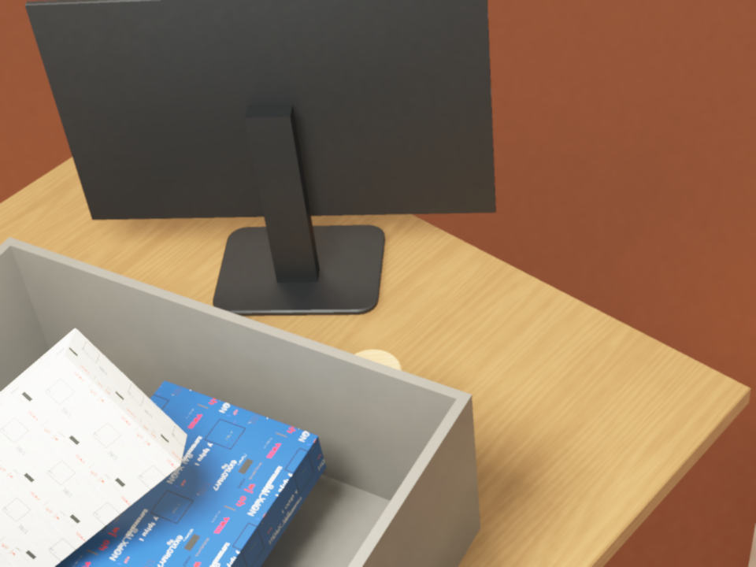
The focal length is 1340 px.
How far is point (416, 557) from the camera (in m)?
1.310
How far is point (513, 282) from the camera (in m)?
1.749
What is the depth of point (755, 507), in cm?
234.7
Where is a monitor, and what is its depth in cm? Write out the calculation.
Location: (276, 127)
Endpoints: (72, 158), (493, 158)
Size in pixels = 493 - 72 = 421 px
Physical size: about 52.8 cm
Depth = focal length * physical size / size in pixels = 1340 * 52.8 / 421 = 168.1 cm
